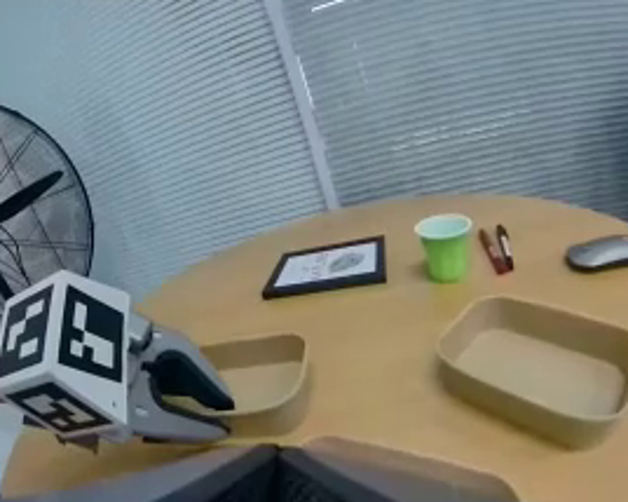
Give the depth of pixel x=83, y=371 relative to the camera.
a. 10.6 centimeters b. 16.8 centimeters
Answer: b.
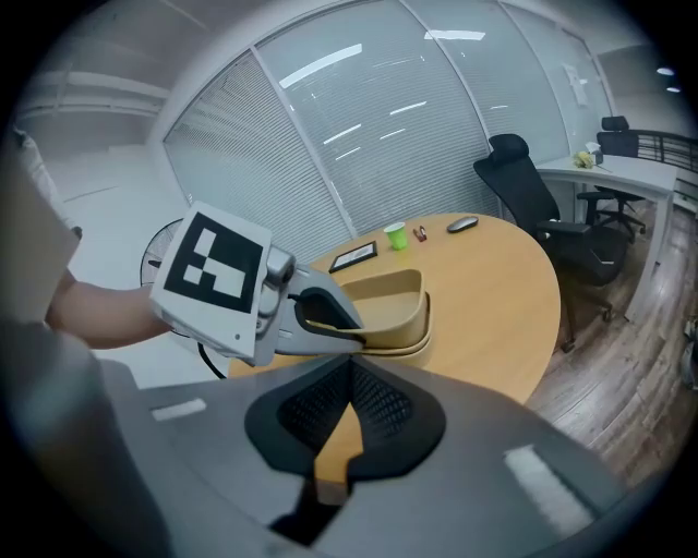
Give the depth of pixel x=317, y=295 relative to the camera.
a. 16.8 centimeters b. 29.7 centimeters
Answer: a.
